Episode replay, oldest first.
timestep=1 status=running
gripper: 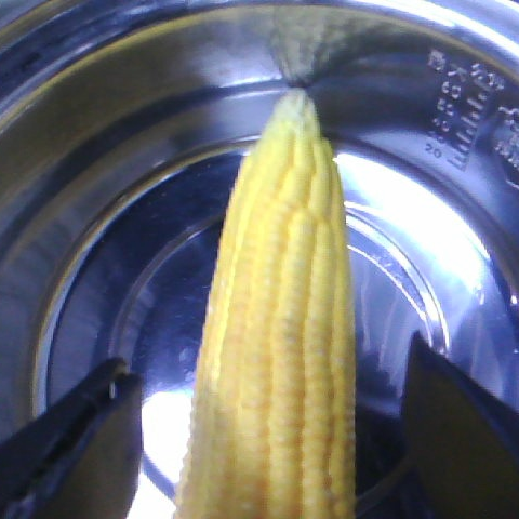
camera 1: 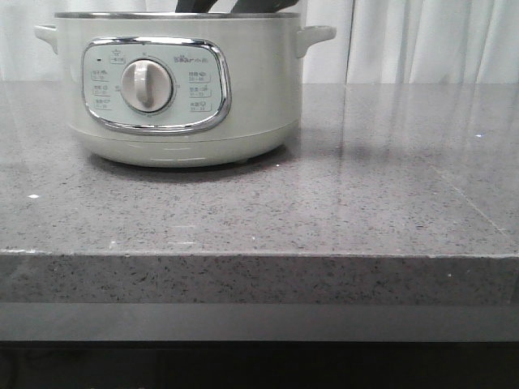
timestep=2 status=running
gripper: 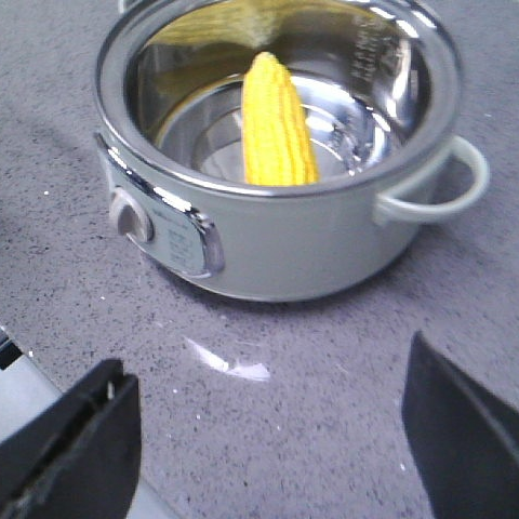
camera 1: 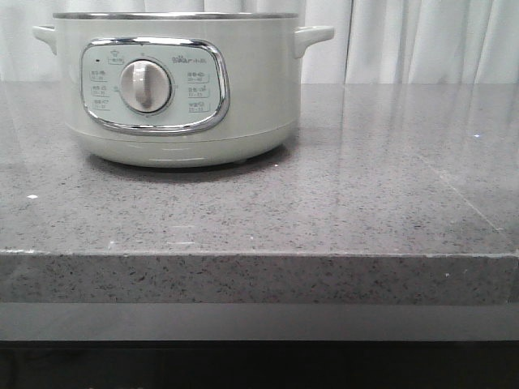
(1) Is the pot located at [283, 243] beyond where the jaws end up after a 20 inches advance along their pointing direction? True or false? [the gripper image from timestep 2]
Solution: false
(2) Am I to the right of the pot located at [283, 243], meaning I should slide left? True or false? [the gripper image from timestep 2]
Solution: false
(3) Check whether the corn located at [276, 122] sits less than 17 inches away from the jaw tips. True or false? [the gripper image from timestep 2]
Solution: true
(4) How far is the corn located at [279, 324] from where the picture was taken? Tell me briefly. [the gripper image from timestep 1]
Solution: Depth: 5.0 inches.
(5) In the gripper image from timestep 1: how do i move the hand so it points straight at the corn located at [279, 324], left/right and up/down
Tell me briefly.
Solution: It needs 0.1 inches right and 0.4 inches up.
